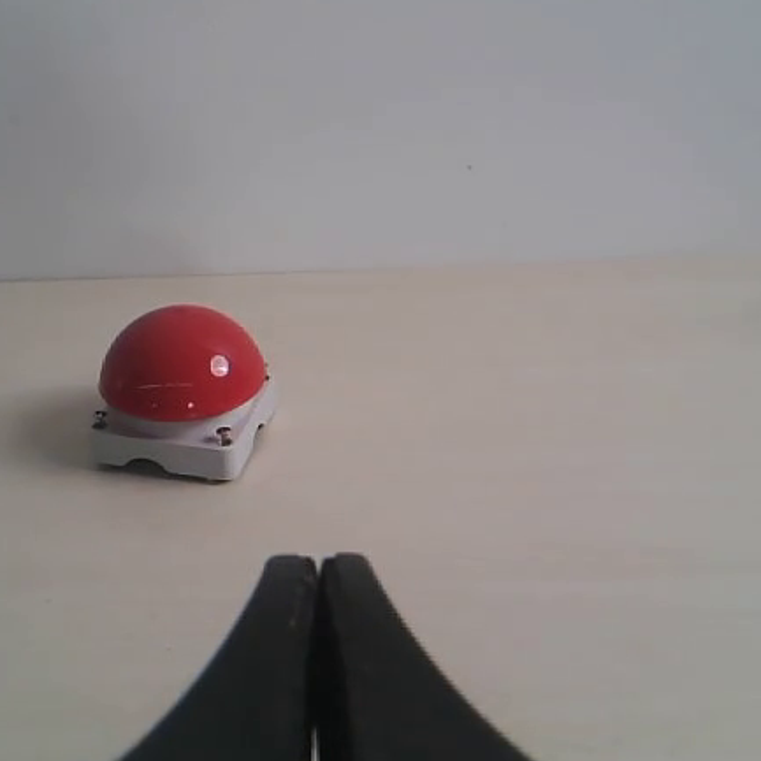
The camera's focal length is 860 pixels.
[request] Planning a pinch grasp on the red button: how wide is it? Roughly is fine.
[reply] Probably around 85 mm.
